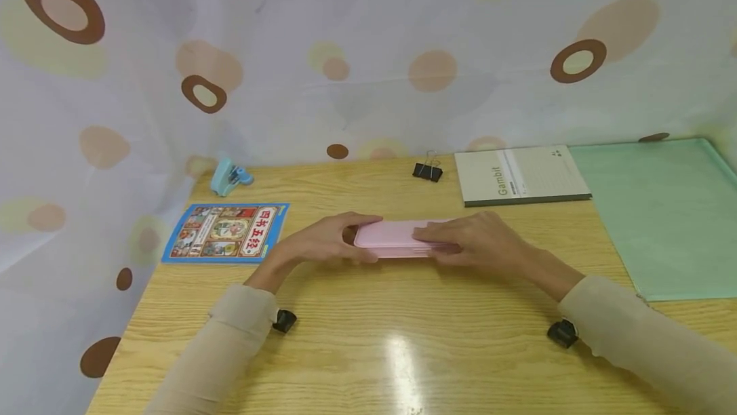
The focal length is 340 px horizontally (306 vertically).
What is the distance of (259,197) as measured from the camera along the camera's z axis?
2.237 feet

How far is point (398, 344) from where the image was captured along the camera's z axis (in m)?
0.450

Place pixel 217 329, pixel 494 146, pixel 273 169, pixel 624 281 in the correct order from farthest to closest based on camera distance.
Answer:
1. pixel 273 169
2. pixel 494 146
3. pixel 624 281
4. pixel 217 329

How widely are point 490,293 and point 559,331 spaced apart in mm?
109

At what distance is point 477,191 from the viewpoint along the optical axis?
1.936 ft

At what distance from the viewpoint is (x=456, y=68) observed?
516 mm

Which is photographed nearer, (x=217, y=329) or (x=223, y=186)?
(x=217, y=329)

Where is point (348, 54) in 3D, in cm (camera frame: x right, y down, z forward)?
(-3.0, -25.1, 50.9)

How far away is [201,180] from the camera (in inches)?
28.09

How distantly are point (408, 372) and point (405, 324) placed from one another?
0.225 feet

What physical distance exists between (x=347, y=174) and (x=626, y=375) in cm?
54.4

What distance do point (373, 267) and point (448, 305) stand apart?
131 mm

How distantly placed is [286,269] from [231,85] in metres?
0.348

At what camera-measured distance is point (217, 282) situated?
22.16 inches

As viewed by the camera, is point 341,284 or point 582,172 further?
point 582,172

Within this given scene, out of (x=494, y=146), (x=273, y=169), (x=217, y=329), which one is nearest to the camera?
(x=217, y=329)

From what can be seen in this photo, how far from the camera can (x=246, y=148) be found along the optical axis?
0.688 meters

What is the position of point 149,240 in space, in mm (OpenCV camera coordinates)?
(-417, 69, 644)

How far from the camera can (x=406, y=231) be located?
514 millimetres

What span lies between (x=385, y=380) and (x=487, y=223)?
0.260 m

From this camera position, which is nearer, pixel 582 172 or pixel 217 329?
pixel 217 329

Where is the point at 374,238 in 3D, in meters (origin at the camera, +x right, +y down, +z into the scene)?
(0.009, 0.053, 0.509)

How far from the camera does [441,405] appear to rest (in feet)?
1.295
